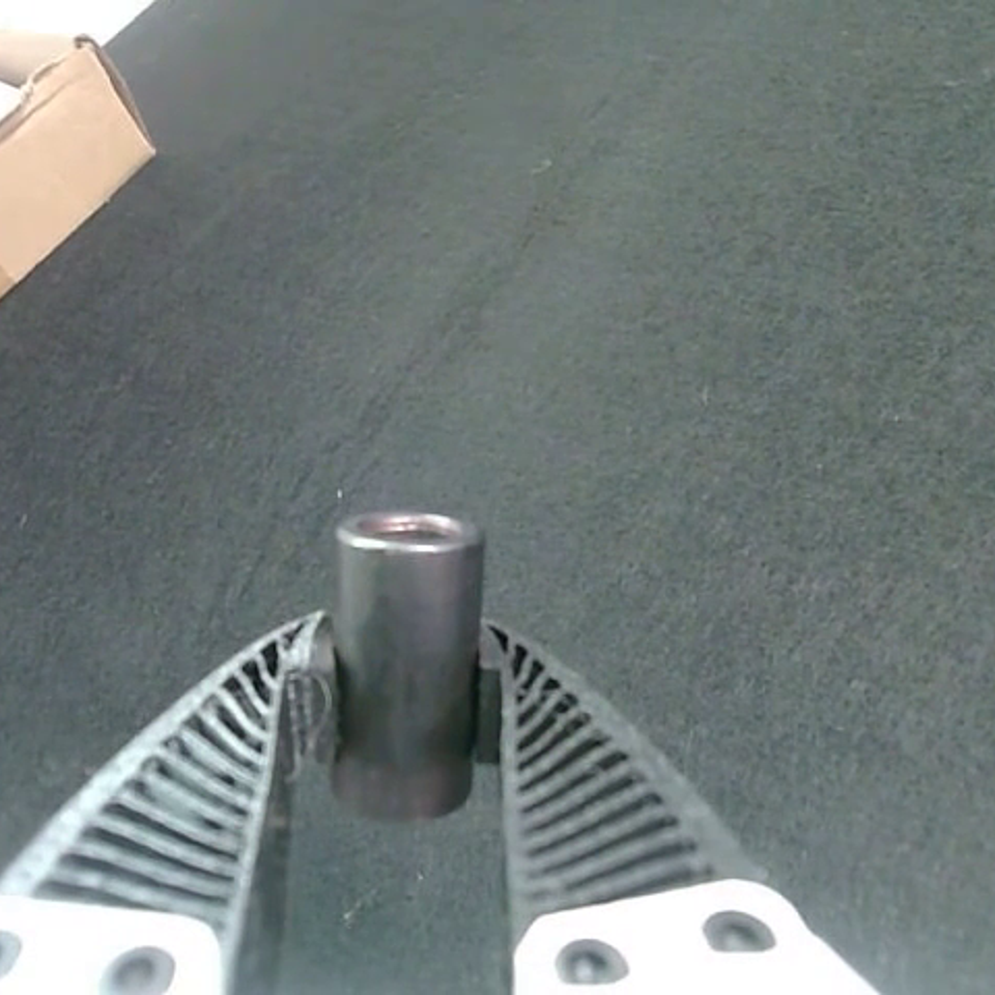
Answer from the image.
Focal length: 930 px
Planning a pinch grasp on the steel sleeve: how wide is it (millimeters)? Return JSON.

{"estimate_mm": 19}

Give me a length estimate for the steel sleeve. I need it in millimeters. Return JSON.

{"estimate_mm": 40}

